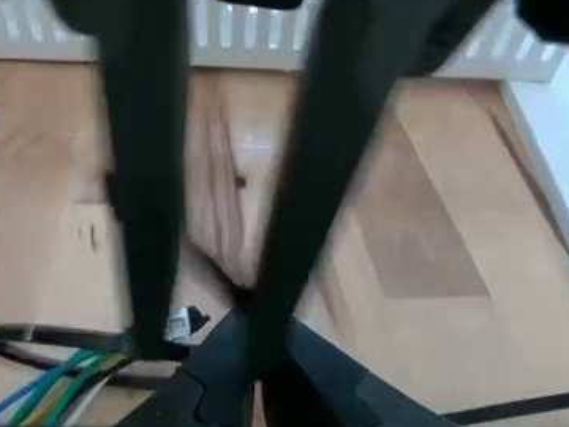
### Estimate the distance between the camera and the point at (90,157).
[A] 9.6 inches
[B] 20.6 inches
A

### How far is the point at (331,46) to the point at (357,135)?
0.5 inches.

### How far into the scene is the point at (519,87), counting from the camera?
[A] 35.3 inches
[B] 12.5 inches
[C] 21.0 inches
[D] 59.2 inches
B

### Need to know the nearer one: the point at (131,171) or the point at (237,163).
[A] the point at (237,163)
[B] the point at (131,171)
B

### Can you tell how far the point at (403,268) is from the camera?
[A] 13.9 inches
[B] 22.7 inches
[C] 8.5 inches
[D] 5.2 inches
C

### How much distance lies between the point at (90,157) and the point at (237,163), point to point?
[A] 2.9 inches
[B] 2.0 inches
A

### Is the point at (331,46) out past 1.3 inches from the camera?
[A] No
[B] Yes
B

